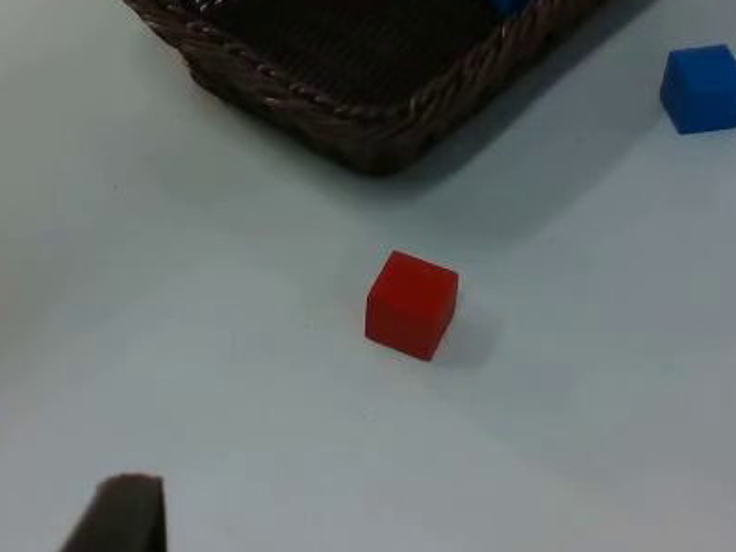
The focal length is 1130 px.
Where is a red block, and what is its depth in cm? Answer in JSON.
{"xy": [414, 293], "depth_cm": 45.4}
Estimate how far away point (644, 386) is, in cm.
45.1
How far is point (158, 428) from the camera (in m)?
0.454
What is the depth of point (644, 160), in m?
0.532
